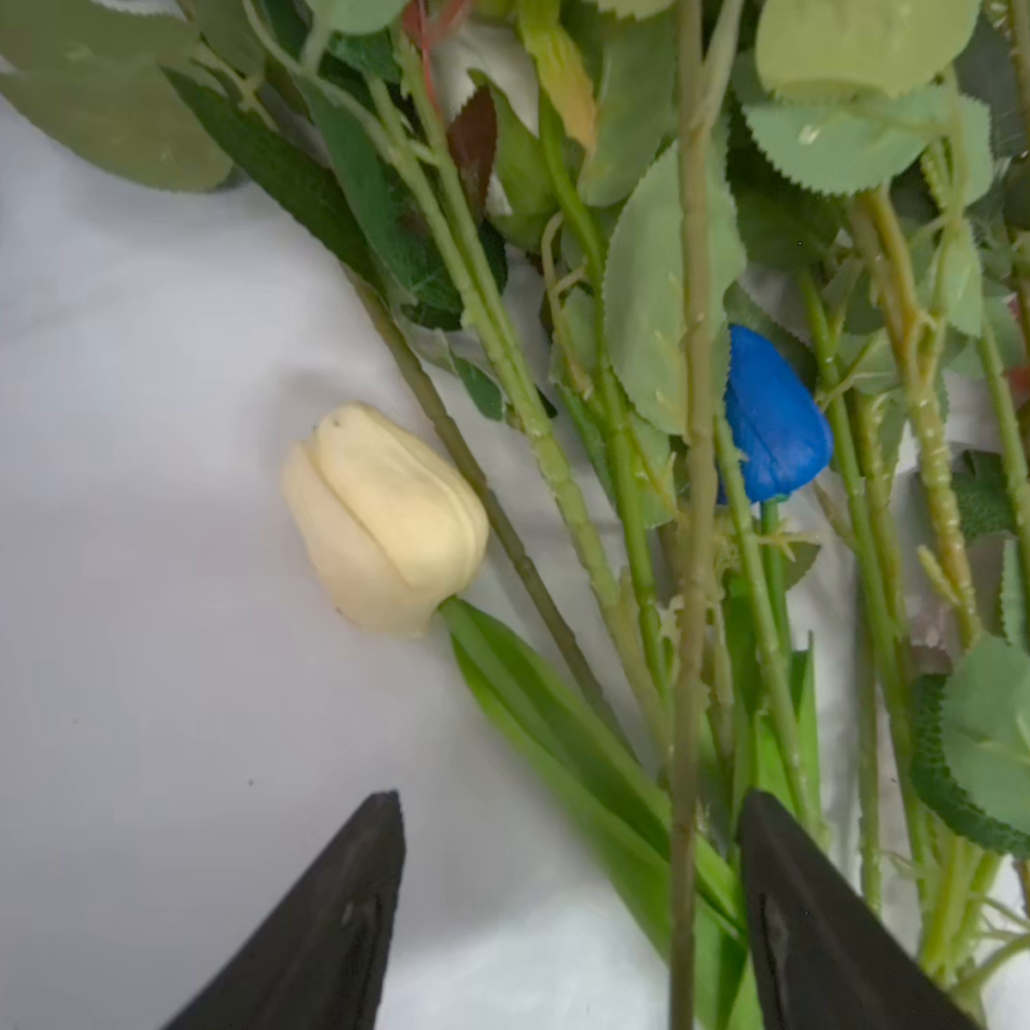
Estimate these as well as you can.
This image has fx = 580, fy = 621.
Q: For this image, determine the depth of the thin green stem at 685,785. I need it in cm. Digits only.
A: 9.4
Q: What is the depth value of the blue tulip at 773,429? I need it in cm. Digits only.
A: 13.2
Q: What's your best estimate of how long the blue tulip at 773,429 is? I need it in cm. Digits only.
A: 3.6
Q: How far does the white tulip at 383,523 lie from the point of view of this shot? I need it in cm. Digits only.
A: 10.0
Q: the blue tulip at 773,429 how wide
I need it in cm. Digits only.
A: 2.0
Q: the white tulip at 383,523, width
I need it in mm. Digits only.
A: 38
